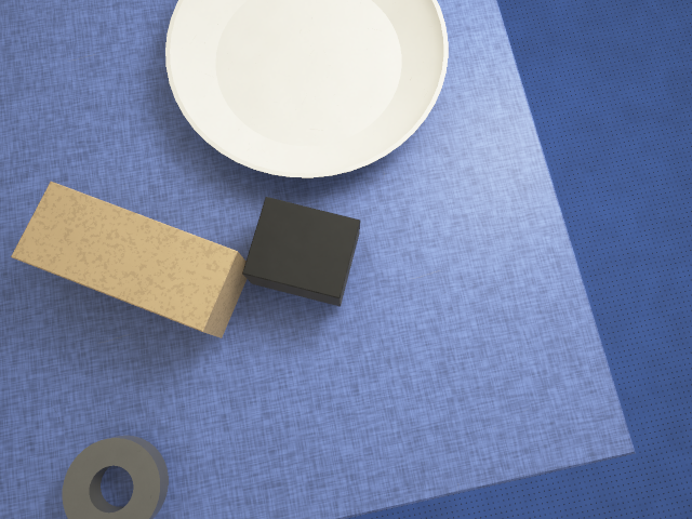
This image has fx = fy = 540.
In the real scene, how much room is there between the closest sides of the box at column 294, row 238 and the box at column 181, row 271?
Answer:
Approximately 4 millimetres.
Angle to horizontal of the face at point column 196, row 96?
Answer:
Approximately 33°.
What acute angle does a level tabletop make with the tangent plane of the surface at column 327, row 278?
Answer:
Approximately 0°.
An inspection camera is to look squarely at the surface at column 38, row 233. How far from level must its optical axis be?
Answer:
Approximately 90°.
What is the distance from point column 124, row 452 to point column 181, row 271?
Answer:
Approximately 141 millimetres.
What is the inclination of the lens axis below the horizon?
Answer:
Approximately 78°.
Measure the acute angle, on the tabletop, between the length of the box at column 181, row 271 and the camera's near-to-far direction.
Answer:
Approximately 70°.
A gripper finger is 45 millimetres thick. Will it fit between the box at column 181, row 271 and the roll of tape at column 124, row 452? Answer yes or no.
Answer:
Yes.
